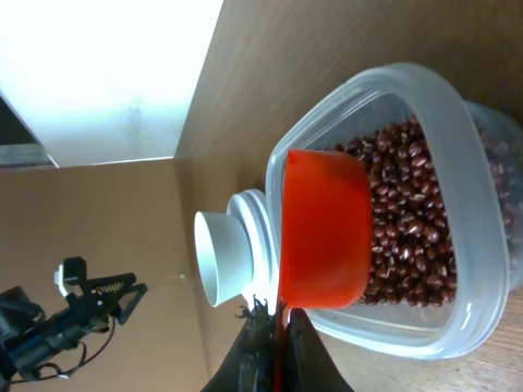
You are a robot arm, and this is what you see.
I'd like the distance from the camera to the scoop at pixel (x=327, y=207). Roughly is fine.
approximately 11 cm

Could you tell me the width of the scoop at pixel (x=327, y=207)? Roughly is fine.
approximately 3 cm

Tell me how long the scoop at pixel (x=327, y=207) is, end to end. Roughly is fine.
approximately 5 cm

